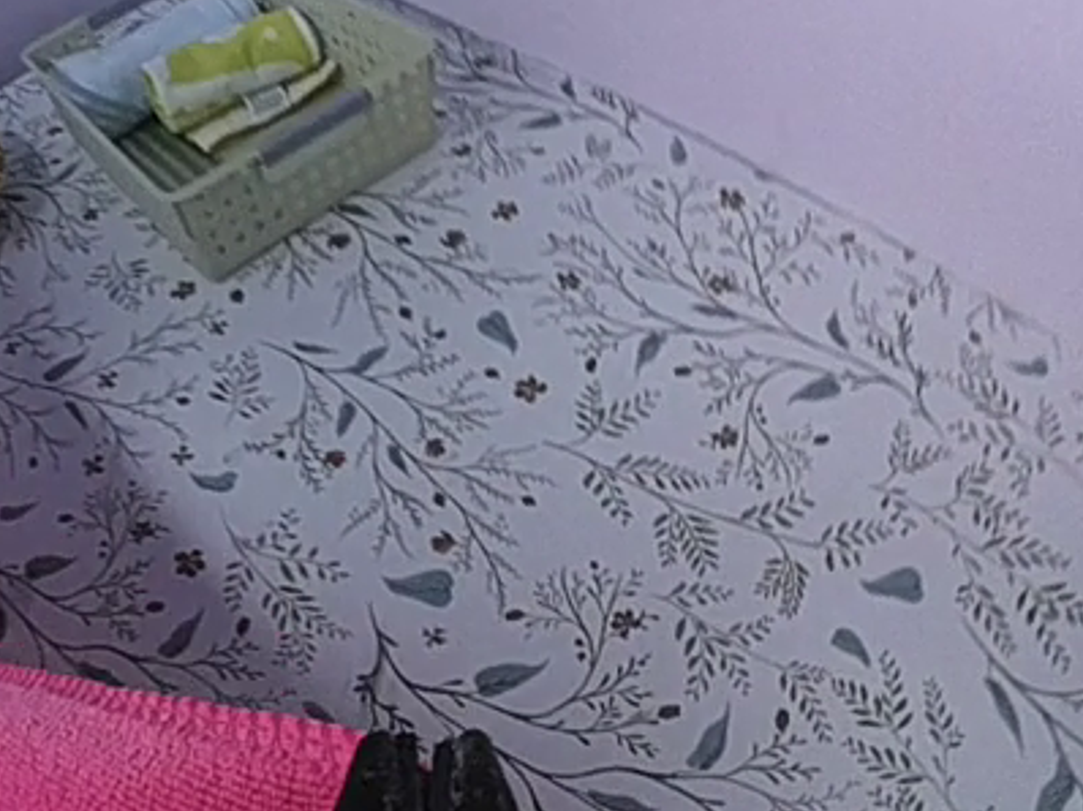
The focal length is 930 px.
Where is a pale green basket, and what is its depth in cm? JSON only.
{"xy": [227, 205], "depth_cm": 55.1}
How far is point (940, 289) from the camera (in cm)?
49.3
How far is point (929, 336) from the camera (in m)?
0.472
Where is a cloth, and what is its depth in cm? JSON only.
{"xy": [197, 80], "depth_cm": 67.0}
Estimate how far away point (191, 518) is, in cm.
46.8
